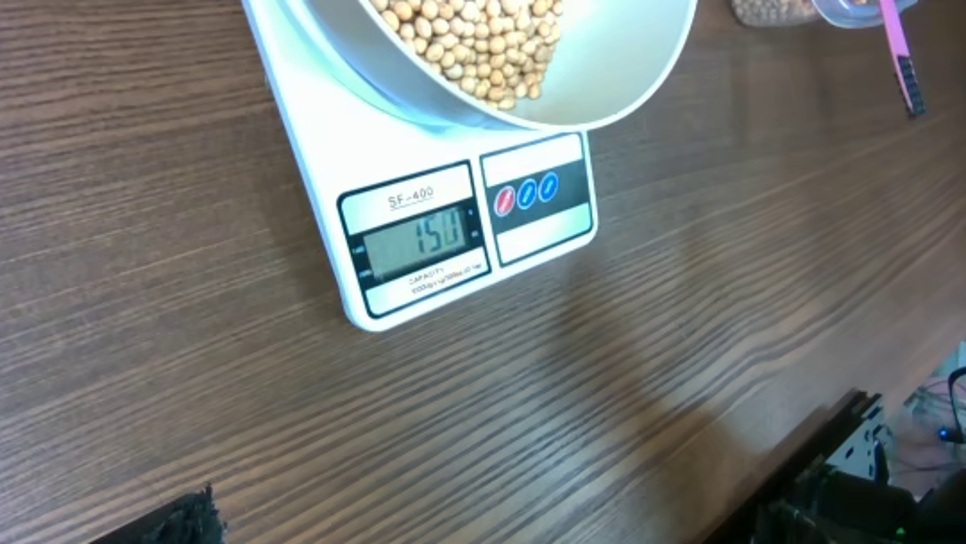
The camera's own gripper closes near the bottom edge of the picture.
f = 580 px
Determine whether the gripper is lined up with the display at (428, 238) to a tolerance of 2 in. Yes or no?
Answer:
yes
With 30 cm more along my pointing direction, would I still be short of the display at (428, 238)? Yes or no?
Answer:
no
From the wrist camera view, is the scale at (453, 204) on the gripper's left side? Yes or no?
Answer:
yes
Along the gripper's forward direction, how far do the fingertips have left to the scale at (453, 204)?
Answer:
approximately 7.6 in
